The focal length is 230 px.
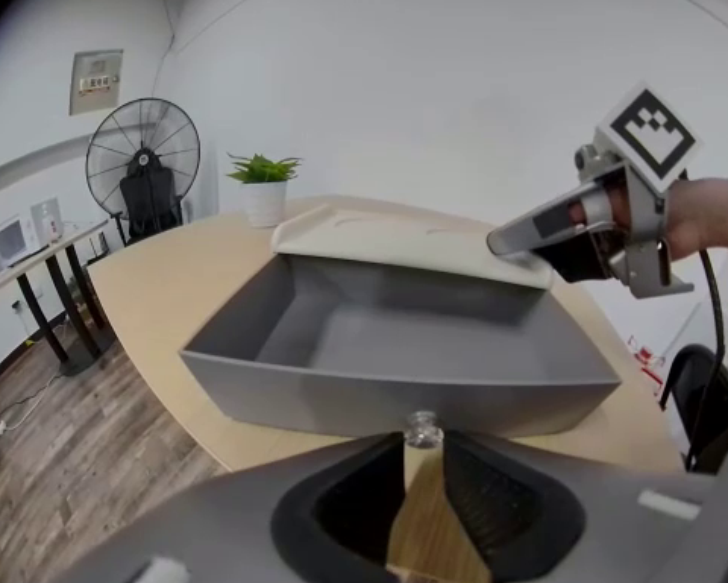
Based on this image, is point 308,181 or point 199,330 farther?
point 308,181

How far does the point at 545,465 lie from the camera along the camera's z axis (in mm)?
39

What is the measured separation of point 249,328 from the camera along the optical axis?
0.159 metres

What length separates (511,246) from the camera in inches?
6.85

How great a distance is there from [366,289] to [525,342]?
0.165 m

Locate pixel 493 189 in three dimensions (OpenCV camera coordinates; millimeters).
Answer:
(485, -419, 778)

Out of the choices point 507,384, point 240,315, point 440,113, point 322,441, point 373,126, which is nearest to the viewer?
point 507,384

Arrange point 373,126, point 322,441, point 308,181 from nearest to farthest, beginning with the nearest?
point 322,441 → point 373,126 → point 308,181

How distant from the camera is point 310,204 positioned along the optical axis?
2.637ft

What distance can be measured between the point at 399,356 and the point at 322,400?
0.264 feet

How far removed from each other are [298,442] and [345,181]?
114.0 centimetres

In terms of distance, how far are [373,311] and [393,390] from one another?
0.122m

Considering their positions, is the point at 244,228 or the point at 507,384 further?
the point at 244,228

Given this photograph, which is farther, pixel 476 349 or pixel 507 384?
pixel 476 349

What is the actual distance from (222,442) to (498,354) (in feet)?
0.713

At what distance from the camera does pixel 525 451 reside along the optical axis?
0.049 metres

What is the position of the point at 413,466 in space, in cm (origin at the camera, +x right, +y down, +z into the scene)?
(2.4, 10.0, 10.5)

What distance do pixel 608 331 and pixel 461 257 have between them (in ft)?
0.966

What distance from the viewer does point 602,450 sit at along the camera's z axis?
8.8 cm

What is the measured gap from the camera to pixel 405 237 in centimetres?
22.2

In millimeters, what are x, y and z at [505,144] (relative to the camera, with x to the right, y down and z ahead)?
(495, -573, 692)

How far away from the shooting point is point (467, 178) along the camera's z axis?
814 mm

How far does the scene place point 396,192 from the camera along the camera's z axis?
979 mm
